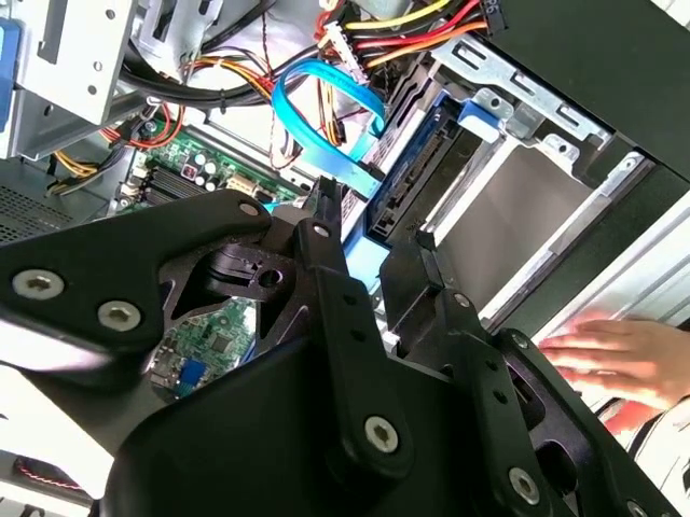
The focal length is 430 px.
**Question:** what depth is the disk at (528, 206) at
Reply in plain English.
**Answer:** Maybe 24.7 cm.

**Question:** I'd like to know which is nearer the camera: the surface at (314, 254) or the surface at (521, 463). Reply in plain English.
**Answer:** Looks like the surface at (521, 463).

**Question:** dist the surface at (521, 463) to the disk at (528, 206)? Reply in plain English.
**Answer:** Somewhere around 20.3 cm.

